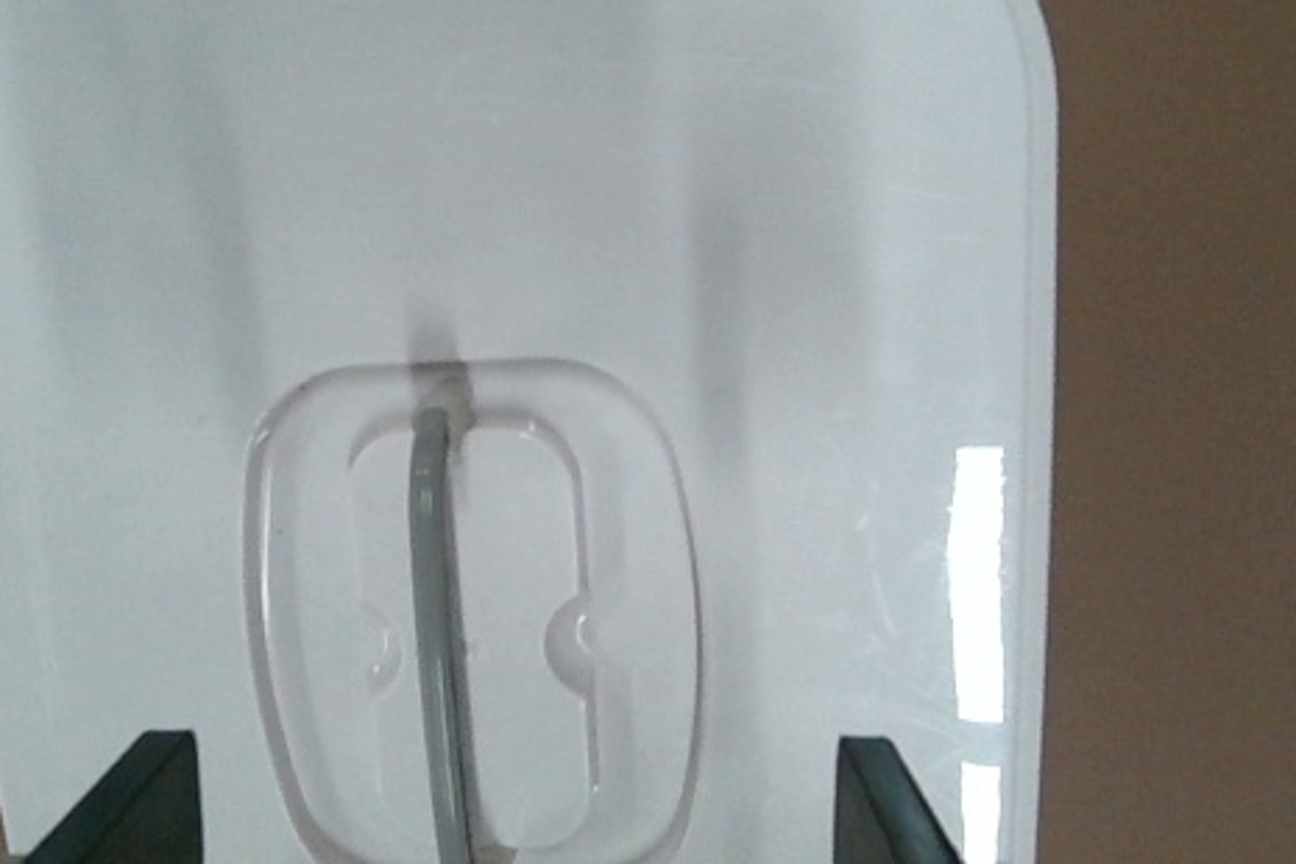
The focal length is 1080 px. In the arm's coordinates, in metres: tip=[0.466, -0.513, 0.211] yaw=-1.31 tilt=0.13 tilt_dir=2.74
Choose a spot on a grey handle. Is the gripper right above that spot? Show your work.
Grey handle: pixel (438, 656)
Spot straight below the gripper: (562, 621)
Error right in the picture ≈ -0.023 m
Error up in the picture ≈ -0.002 m
Picture right, in the arm's axes = (cos(yaw), sin(yaw)) = (cos(-1.31), sin(-1.31)) = (0.258, -0.966)
Picture up, in the arm's axes = (-sin(yaw), cos(yaw)) = (0.966, 0.258)
Move = error right × picture right + error up × picture up = -0.023 × (0.258, -0.966) + (-0.002) × (0.966, 0.258) = (-0.008, 0.022) m
Target = tip + move = (0.466, -0.513) + (-0.008, 0.022) = (0.458, -0.491) m
Length of the move = √((-0.008)² + 0.022²) = 0.023 m
Lined up (within 0.02 m)? 0.023 ≥ 0.02, so no
